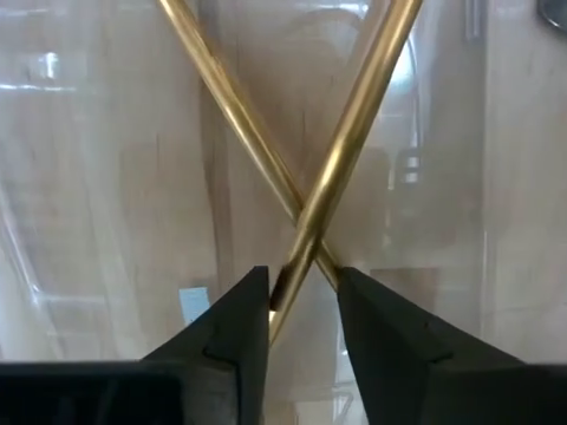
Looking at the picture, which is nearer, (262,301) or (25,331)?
(262,301)

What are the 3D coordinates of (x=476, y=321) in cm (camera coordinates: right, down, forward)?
(6.6, 3.7, 13.1)

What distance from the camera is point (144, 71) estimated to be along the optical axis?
105mm

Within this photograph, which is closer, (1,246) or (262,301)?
(262,301)

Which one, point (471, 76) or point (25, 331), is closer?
point (471, 76)

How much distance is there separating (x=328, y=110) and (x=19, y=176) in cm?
9.6

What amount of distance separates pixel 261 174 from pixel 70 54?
0.06 m

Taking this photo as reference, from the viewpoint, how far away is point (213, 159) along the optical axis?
0.11 meters

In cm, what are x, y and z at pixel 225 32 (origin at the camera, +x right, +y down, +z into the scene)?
(-1.6, -4.8, 10.2)

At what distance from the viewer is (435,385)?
0.06m

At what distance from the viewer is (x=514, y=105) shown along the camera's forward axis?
110mm

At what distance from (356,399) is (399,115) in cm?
10.2

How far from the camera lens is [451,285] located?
0.415 feet

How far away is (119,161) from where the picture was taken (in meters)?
0.11

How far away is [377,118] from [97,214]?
0.294ft

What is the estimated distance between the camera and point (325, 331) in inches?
5.17

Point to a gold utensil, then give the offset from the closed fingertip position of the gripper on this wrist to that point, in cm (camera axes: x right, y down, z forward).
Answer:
(345, 141), offset (1.1, -4.0, -0.1)

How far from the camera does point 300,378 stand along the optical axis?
0.14m
